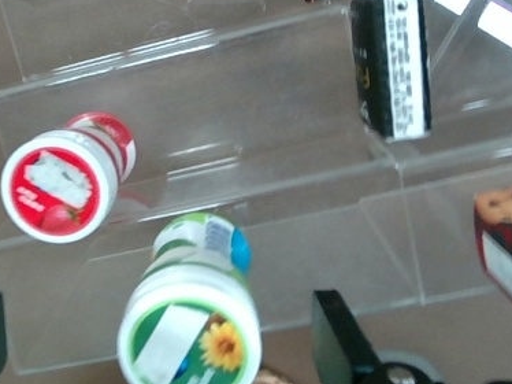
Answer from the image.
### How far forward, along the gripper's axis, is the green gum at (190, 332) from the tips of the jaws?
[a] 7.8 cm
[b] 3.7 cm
b

